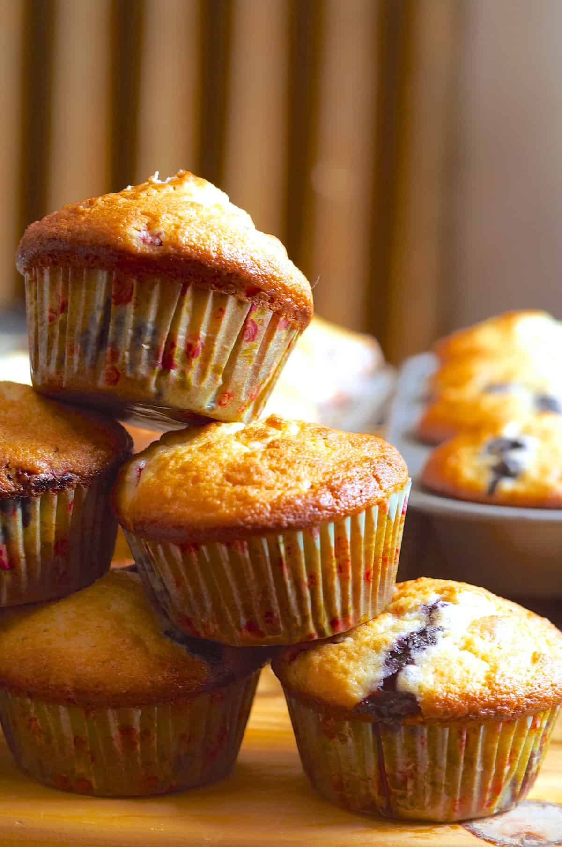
To pick up the tilted muffin on top at column 160, row 302, how wide is it across?
Answer: Roughly 7.0 cm.
the muffin at column 266, row 527, width
Answer: About 6.7 cm across.
What's the span of the shiny glazed muffin crust at column 172, row 244 along its longest direction?
Answer: Looks like 6.9 cm.
How far back from the lens is the tilted muffin on top at column 160, row 302?
Answer: It's about 33.1 cm away.
Please estimate how far the shiny glazed muffin crust at column 172, row 244 lies from the tilted muffin on top at column 160, row 302.
Answer: Around 1.5 cm.
